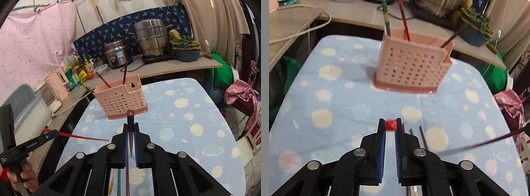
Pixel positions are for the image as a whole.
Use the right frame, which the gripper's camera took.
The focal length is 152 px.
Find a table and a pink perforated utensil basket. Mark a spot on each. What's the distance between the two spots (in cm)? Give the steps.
Table: at (345, 96), depth ≈ 34.6 cm
Pink perforated utensil basket: at (412, 67), depth ≈ 34.8 cm
Offset across the image ≈ 16.9 cm
Depth offset = 34.8 - 34.6 = 0.2 cm
Total distance = sqrt(offset across the image^2 + depth offset^2) = sqrt(16.9^2 + 0.2^2) = 16.9 cm
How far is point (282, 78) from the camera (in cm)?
53.8
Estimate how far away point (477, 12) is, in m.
0.96
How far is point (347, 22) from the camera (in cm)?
57.4
